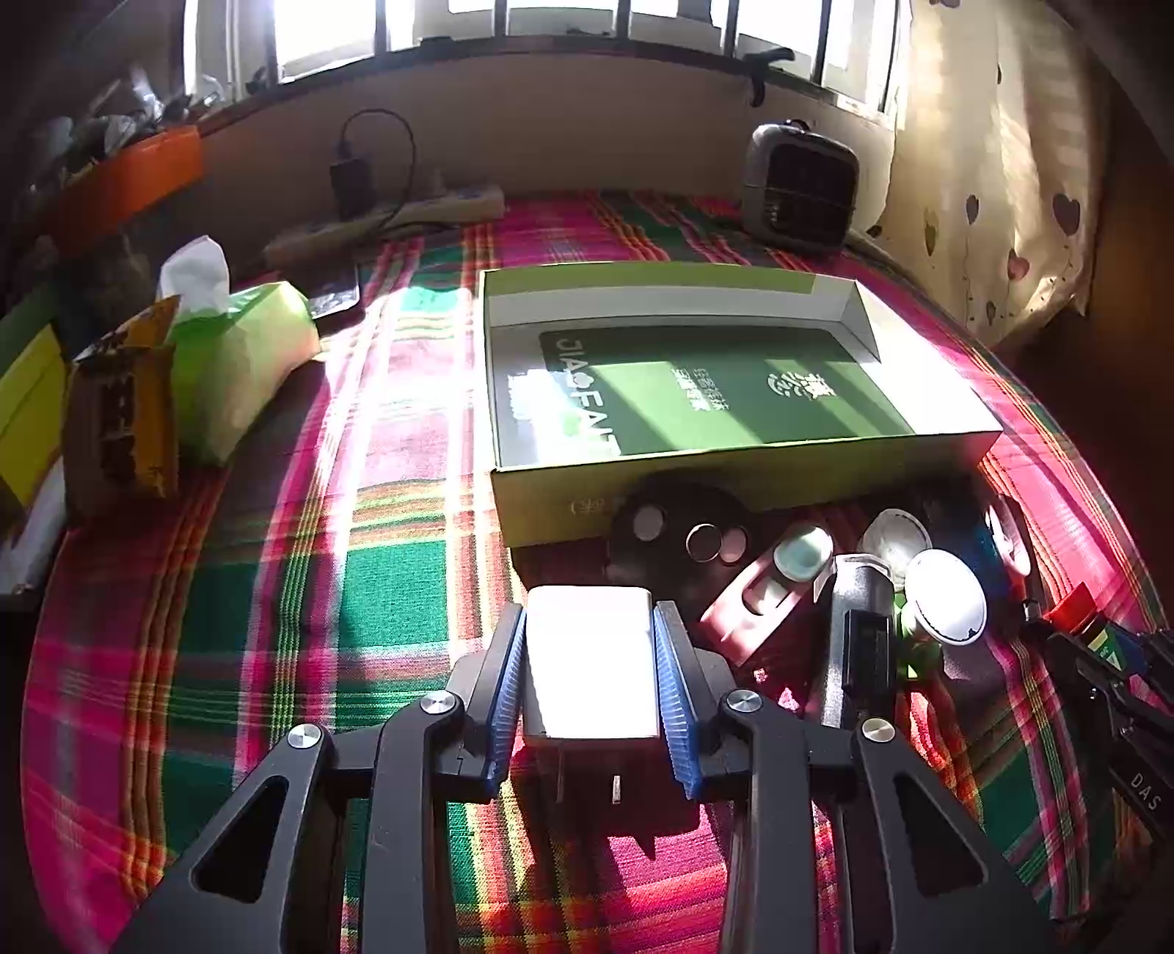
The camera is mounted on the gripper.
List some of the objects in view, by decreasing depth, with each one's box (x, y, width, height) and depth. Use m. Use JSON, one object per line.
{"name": "white power strip", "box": [263, 185, 241, 85], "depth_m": 0.326}
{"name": "gray portable heater", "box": [742, 120, 117, 134], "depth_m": 0.317}
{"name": "black plug adapter", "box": [329, 150, 48, 71], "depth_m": 0.312}
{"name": "green cardboard box", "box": [478, 262, 523, 285], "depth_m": 0.204}
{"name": "black round object", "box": [606, 474, 150, 148], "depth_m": 0.121}

